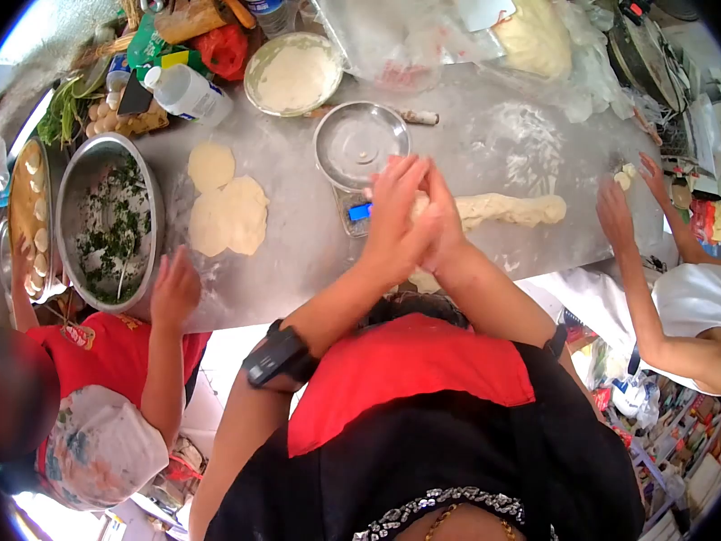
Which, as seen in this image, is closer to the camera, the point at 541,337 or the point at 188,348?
the point at 541,337

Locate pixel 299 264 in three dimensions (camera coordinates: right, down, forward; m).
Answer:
(-0.118, -0.011, 0.527)

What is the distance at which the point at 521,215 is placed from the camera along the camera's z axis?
1.610 ft

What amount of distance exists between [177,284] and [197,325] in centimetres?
21.3

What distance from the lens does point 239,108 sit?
17.33 inches

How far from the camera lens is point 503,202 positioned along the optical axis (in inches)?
18.95

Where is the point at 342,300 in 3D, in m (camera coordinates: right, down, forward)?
(-0.018, 0.030, 0.279)

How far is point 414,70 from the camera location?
1.374 ft

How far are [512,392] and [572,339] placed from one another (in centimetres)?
186.1

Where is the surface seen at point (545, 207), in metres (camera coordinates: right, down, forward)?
(0.395, -0.136, 0.484)

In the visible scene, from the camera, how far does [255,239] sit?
0.503 metres

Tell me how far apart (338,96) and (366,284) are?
37.7 cm

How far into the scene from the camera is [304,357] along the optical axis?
0.287m

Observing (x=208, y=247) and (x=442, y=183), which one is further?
(x=208, y=247)

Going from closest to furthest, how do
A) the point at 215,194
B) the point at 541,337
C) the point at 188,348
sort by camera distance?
the point at 541,337, the point at 215,194, the point at 188,348

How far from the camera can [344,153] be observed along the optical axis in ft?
1.389

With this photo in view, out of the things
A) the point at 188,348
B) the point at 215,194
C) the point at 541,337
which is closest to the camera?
the point at 541,337

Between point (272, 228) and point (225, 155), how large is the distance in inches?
7.06

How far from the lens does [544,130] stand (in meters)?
0.476

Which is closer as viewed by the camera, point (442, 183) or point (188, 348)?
point (442, 183)

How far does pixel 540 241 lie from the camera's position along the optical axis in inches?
21.32

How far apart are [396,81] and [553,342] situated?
49.1cm

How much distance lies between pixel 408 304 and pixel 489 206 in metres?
0.248
